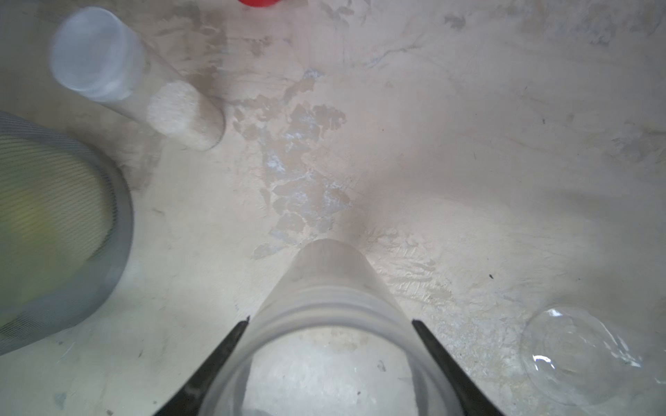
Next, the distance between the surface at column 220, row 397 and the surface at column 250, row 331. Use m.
0.020 m
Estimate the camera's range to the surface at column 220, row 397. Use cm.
7.1 cm
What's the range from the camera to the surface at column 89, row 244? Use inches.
9.0 in
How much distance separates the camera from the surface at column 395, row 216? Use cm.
23.8 cm
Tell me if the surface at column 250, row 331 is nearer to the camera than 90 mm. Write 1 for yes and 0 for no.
1
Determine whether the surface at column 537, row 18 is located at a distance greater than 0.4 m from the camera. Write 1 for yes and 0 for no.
0
